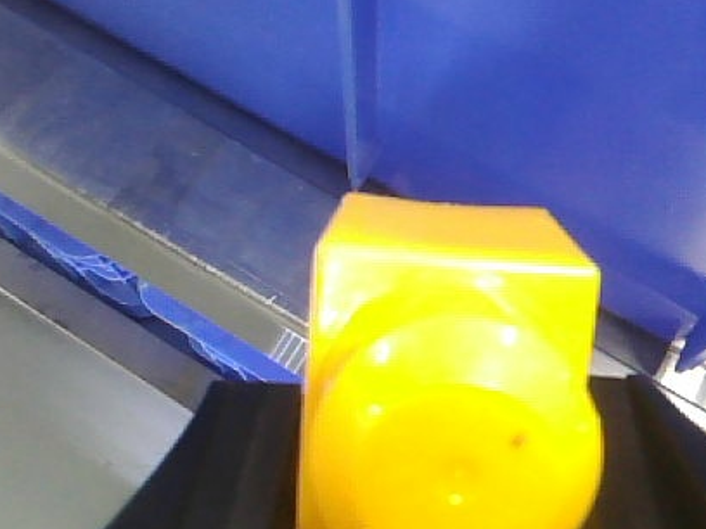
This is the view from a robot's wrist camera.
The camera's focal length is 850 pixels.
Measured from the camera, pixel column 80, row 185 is 0.250 m away.
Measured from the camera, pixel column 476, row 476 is 0.079 m away.
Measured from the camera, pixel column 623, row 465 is 0.096 m away.
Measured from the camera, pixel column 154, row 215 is 0.246 m away.
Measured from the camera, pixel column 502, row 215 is 0.118 m away.
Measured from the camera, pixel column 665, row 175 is 0.167 m away.
